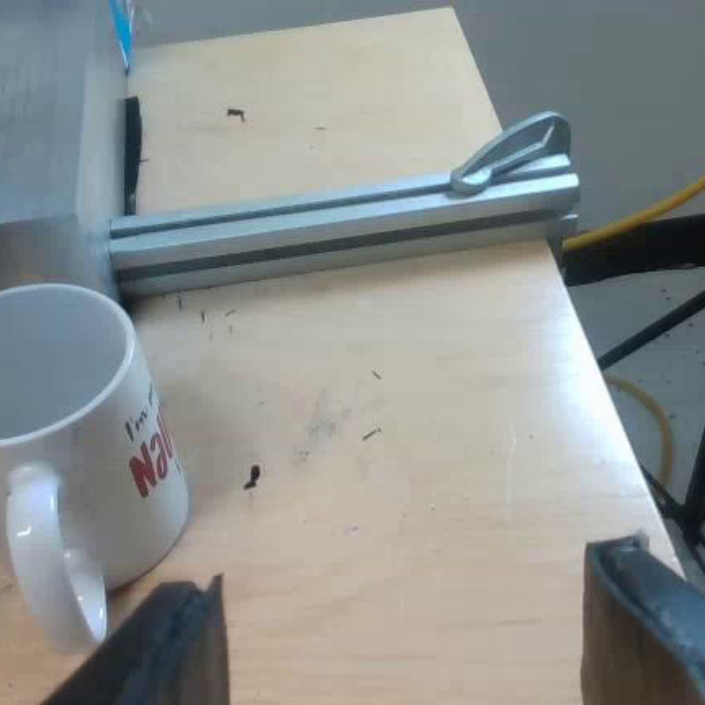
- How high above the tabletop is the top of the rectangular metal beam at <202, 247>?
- Its top is 3.3cm up.
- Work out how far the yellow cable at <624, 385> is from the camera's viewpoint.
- Its depth is about 149.9cm.
